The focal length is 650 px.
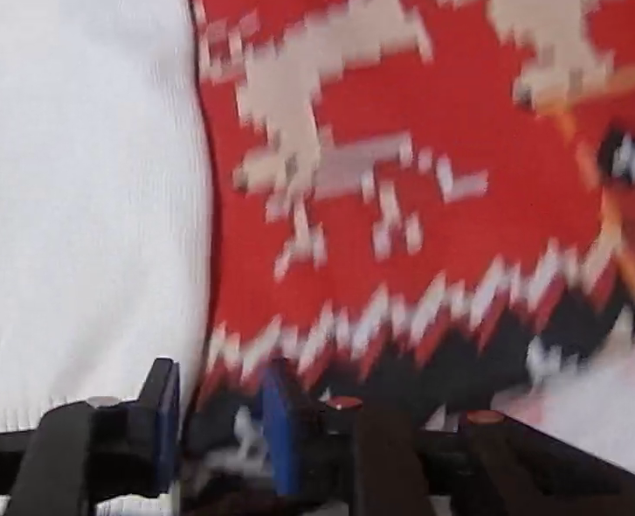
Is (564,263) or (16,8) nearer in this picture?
(564,263)

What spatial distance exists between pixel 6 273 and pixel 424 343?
0.171m

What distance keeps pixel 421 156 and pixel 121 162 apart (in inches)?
4.76

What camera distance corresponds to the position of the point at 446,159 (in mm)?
228

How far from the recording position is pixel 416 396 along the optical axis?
7.74 inches

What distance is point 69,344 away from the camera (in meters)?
0.229

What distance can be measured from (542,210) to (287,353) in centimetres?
9.7

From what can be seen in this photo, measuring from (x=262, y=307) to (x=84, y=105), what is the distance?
0.446 ft

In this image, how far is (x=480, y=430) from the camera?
88 mm

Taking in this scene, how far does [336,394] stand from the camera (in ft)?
0.671

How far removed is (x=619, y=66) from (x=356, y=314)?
0.138 metres

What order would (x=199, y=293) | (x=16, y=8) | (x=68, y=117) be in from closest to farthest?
(x=199, y=293) < (x=68, y=117) < (x=16, y=8)

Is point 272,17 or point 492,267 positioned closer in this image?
point 492,267

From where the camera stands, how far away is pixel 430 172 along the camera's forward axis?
22.7 cm

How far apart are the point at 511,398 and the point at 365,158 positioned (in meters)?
0.102

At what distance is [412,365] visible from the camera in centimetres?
20.1

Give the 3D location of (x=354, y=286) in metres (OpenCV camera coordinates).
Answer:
(0.012, 0.009, 0.217)

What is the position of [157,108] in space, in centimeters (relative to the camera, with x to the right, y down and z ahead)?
(-6.9, -6.5, 27.0)

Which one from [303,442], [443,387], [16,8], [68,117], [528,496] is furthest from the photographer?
[16,8]

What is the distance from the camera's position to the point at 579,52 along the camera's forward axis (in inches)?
9.09

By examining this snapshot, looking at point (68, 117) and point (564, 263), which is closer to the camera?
point (564, 263)

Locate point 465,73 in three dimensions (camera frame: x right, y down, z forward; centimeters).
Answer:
(5.9, -7.0, 24.2)

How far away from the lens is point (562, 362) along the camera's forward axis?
0.185 metres
